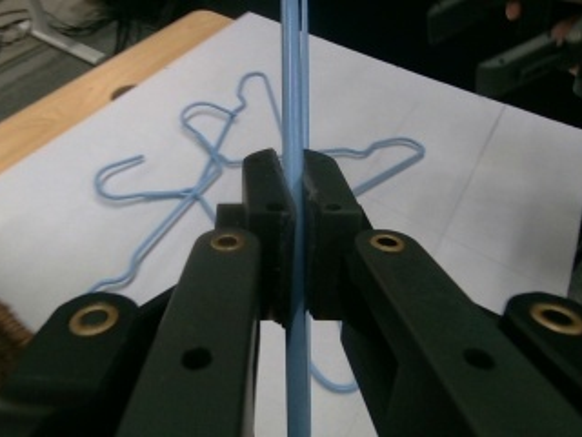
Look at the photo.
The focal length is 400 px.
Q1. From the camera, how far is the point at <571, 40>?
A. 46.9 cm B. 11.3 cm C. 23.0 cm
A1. C.

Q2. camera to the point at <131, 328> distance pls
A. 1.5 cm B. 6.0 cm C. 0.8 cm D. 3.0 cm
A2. B.

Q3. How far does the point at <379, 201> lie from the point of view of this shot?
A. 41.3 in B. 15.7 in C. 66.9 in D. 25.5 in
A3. B.

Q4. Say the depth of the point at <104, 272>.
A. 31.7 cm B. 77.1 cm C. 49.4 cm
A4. A.

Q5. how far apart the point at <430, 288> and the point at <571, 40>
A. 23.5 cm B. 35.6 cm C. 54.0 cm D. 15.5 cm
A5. A.

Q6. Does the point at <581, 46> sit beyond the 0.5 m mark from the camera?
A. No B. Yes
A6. A.

